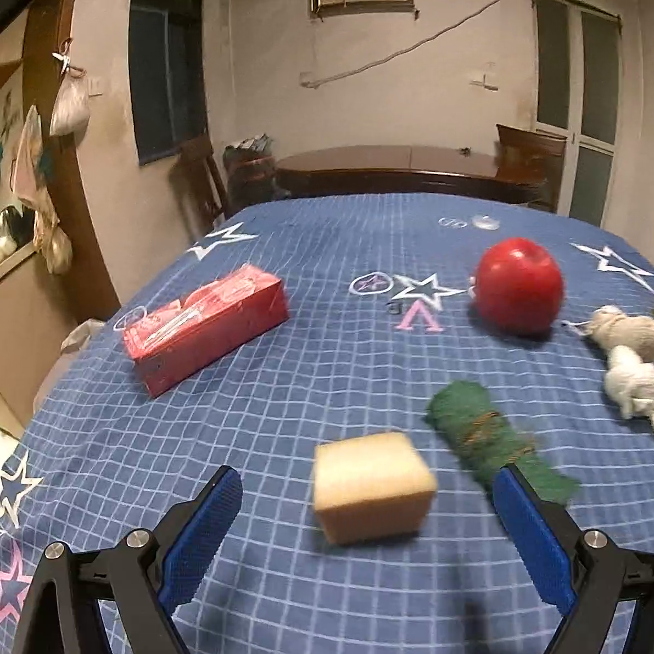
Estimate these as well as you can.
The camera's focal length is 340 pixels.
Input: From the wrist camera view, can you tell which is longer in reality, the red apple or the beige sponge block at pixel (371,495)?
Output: the red apple
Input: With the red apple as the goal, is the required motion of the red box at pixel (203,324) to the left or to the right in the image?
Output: right
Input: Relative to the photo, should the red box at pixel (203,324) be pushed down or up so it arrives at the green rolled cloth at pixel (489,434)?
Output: down
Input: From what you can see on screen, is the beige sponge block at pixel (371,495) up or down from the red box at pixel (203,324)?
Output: down
